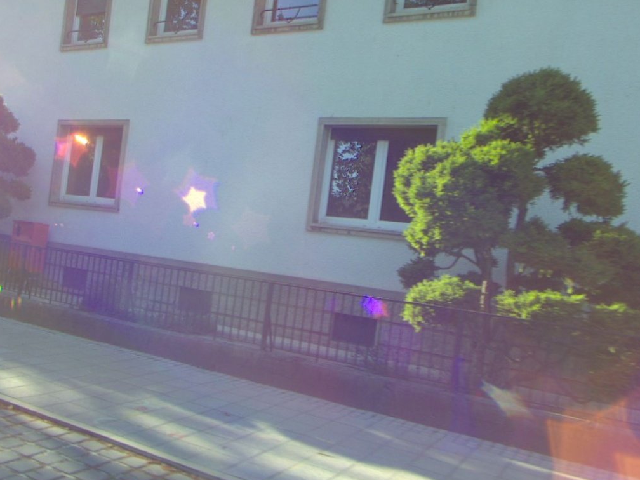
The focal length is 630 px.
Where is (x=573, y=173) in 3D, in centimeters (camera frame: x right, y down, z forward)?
(241, -61, 634)

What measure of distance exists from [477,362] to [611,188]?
2165mm

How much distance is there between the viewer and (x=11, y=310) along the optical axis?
8690 millimetres

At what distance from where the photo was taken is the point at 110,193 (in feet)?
48.2

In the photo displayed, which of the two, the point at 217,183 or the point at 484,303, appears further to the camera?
the point at 217,183

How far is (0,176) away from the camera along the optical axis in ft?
44.2

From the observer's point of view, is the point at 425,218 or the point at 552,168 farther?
the point at 552,168

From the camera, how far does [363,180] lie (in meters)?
15.6

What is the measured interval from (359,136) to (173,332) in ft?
13.4

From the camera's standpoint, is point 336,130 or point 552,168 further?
point 336,130

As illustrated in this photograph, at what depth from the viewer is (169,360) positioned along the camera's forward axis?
7264mm

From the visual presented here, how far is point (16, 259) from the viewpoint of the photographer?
1220cm

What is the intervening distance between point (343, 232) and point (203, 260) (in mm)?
2686

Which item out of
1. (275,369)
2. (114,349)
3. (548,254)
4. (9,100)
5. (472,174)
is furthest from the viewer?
(9,100)

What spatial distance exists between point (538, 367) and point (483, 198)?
10.7 feet

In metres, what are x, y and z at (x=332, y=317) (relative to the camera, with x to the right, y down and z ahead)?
(0.17, 1.15, 9.73)

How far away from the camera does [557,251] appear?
590 centimetres

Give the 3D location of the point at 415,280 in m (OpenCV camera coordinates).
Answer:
(1.11, 0.47, 7.55)

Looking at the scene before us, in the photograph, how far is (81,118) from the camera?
12.5m

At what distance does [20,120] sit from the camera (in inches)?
525

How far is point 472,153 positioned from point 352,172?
840cm

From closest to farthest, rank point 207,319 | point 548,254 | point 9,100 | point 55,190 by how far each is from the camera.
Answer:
1. point 548,254
2. point 207,319
3. point 55,190
4. point 9,100

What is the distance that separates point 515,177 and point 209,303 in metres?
6.08
